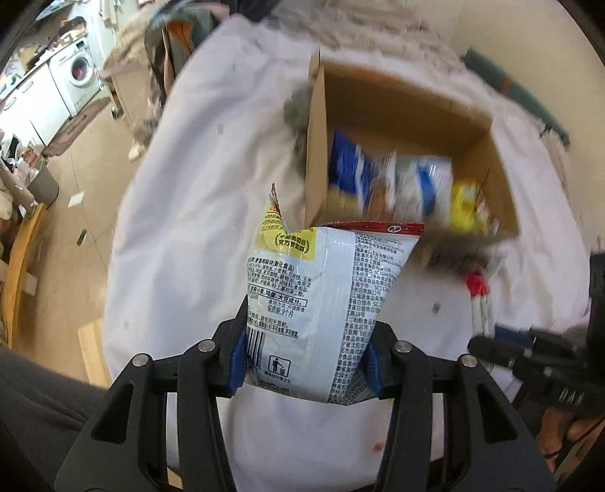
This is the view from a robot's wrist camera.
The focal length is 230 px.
Find the depth of the spot at pixel (x=225, y=304). Answer in cm. Digits only.
22.0
How much distance lies between the spot at pixel (x=132, y=325) and the white chip bag at (x=321, y=299), point to point (cm)? Digits only.
22.4
What distance separates the spot at pixel (x=256, y=175) from the camera (cm)? Digits only.
30.2
